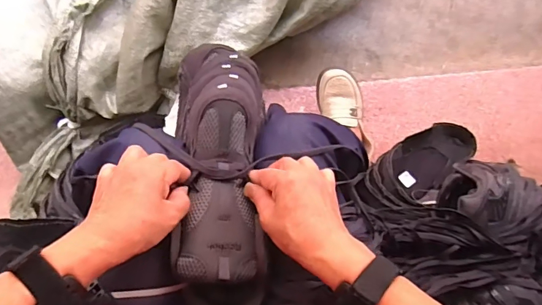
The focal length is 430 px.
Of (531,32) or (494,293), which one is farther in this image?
(531,32)

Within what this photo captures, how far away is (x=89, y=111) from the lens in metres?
0.797

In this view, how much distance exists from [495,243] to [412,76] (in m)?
0.447

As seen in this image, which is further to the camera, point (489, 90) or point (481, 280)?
point (489, 90)

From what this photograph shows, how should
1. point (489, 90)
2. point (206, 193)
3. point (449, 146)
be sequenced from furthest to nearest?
point (489, 90), point (449, 146), point (206, 193)

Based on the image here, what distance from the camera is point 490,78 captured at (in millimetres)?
1004

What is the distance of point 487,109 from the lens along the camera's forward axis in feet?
3.238

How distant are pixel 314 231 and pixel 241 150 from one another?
0.137 metres

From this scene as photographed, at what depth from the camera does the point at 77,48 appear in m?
0.773

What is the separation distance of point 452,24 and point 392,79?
21.6 centimetres

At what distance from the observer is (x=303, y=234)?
35.4 centimetres

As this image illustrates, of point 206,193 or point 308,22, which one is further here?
point 308,22

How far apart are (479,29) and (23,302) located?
1091 millimetres

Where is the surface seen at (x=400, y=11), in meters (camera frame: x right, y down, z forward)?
(0.314, -0.342, 1.036)

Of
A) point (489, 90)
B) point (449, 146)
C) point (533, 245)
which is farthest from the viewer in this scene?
point (489, 90)

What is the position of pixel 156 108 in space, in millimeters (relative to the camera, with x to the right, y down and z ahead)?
(-228, -87, 854)

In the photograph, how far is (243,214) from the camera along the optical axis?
427 mm

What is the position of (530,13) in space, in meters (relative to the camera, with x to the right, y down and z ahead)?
(0.640, -0.342, 1.054)

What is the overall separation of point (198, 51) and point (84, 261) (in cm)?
35.2

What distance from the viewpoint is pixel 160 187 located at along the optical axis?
36.4 cm

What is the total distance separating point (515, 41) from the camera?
3.437 ft

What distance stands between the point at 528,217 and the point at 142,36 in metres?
0.734

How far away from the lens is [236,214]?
420 mm
